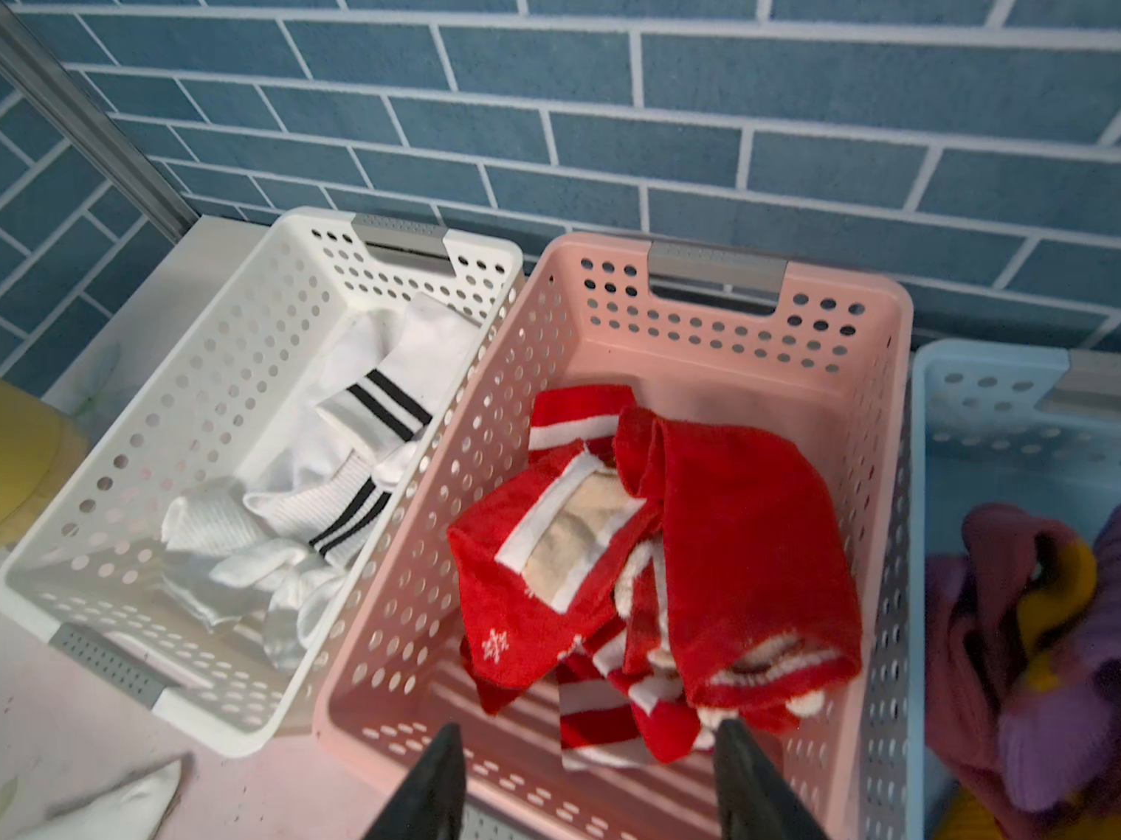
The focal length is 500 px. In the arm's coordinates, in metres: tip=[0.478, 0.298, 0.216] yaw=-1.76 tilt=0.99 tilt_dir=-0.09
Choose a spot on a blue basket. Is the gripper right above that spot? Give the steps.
Blue basket: pixel (1043, 428)
Spot straight below the gripper: (630, 754)
Offset right in the picture ≈ 0.228 m
Offset up in the picture ≈ 0.142 m
Picture right, in the arm's axes = (cos(yaw), sin(yaw)) = (cos(-1.76), sin(-1.76)) = (-0.188, -0.982)
Picture up, in the arm's axes = (-sin(yaw), cos(yaw)) = (0.982, -0.188)
Move = offset right × picture right + offset up × picture up = 0.228 × (-0.188, -0.982) + 0.142 × (0.982, -0.188) = (0.097, -0.251) m
Goal = tip + move = (0.478, 0.298) + (0.097, -0.251) = (0.575, 0.047) m
Distance to move = √(0.097² + (-0.251)²) = 0.269 m
Lined up (within 0.02 m)? 0.269 ≥ 0.02, so no
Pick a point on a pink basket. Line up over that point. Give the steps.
Pink basket: pixel (802, 373)
Spot straight below the gripper: (630, 754)
Offset right in the picture ≈ 0.127 m
Offset up in the picture ≈ 0.211 m
Picture right, in the arm's axes = (cos(yaw), sin(yaw)) = (cos(-1.76), sin(-1.76)) = (-0.188, -0.982)
Picture up, in the arm's axes = (-sin(yaw), cos(yaw)) = (0.982, -0.188)
Move = offset right × picture right + offset up × picture up = 0.127 × (-0.188, -0.982) + 0.211 × (0.982, -0.188) = (0.183, -0.164) m
Goal = tip + move = (0.478, 0.298) + (0.183, -0.164) = (0.661, 0.134) m
Distance to move = √(0.183² + (-0.164)²) = 0.246 m
Lined up before moving (within 0.02 m)? 0.246 ≥ 0.02, so no
